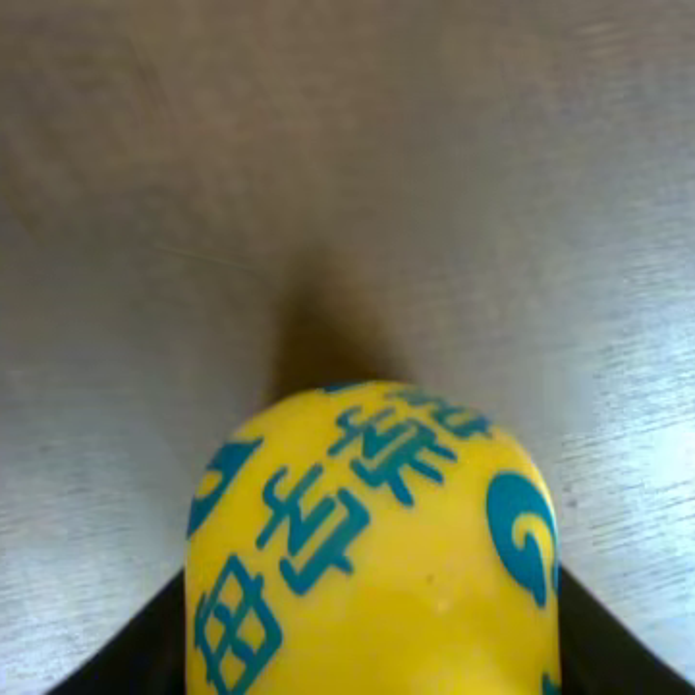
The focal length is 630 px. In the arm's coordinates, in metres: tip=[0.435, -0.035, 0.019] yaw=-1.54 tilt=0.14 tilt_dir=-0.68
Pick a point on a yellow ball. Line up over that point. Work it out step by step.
Yellow ball: at (369, 585)
Spot straight below the gripper: (361, 481)
Error right in the image ≈ -0.003 m
Error up in the image ≈ 0.024 m, after correcting for the viewing angle (in raw pixels, the point is below the landing spot)
Image right, in the arm's axes = (cos(yaw), sin(yaw)) = (cos(-1.54), sin(-1.54)) = (0.031, -1.000)
Image up, in the arm's axes = (-sin(yaw), cos(yaw)) = (1.000, 0.031)
Move = error right × image right + error up × image up = -0.003 × (0.031, -1.000) + 0.024 × (1.000, 0.031) = (0.024, 0.004) m
Goal = tip + move = (0.435, -0.035) + (0.024, 0.004) = (0.459, -0.031) m
Distance to move = √(0.024² + 0.004²) = 0.024 m
Already lined up (within 0.02 m)? 0.024 ≥ 0.02, so no
